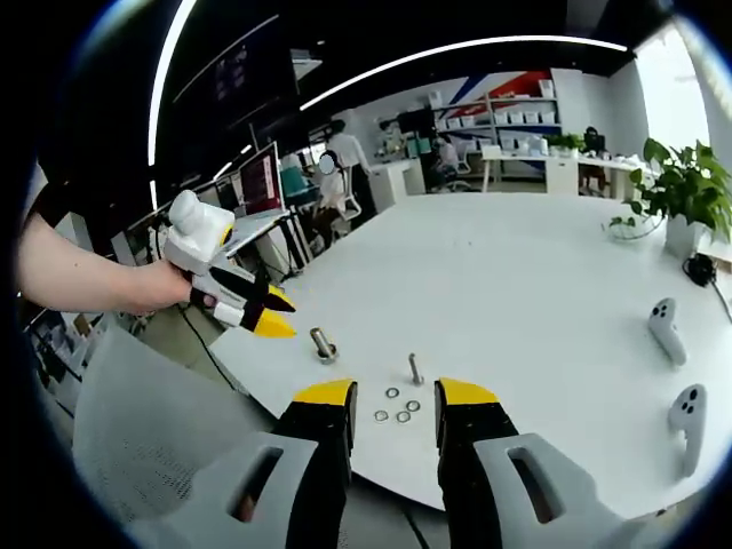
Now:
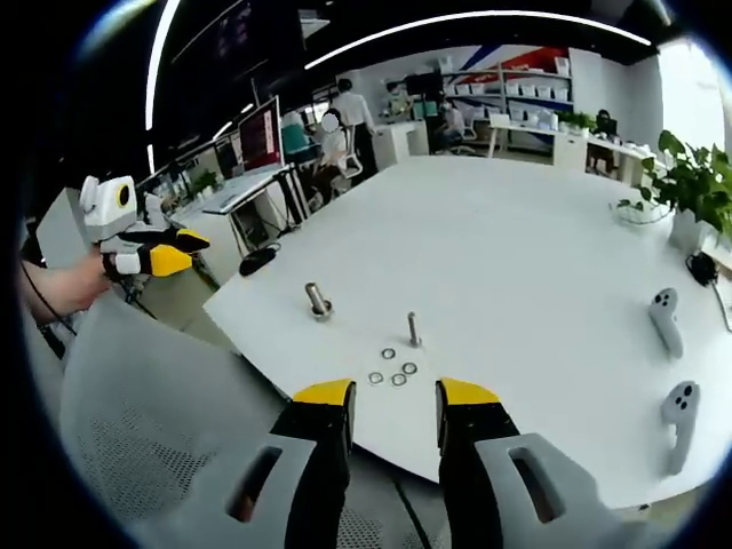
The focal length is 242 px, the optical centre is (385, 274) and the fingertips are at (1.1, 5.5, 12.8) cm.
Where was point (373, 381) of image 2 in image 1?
[379, 419]
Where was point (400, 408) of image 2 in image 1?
[405, 444]
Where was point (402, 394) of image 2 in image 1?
[406, 430]
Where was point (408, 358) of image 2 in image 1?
[412, 396]
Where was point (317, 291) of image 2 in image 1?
[322, 335]
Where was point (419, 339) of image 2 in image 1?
[421, 377]
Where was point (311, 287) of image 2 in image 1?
[316, 332]
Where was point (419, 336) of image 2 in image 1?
[421, 375]
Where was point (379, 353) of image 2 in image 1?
[383, 393]
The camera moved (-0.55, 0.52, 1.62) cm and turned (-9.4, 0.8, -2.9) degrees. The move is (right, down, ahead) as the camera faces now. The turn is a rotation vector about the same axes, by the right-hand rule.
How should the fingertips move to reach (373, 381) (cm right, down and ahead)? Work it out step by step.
Match in image 1: (379, 419)
Lens distortion: too large to triangulate
Depth ≈ 27.8 cm
Right of the camera ≈ -1.4 cm
Down from the camera ≈ 13.3 cm
From the fingertips = (right, down, depth) - fingertips = (-1.4, 13.3, 27.8) - (1.1, 5.5, 12.8) = (-2.5, 7.8, 15.0) cm
Between the fingers? no
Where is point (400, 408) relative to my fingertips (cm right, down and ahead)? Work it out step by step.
Match in image 1: (405, 444)
Lens distortion: too large to triangulate
Depth ≈ 24.4 cm
Right of the camera ≈ 1.7 cm
Down from the camera ≈ 15.2 cm
From the fingertips = (right, down, depth) - fingertips = (1.7, 15.2, 24.4) - (1.1, 5.5, 12.8) = (0.6, 9.7, 11.6) cm
Between the fingers? no
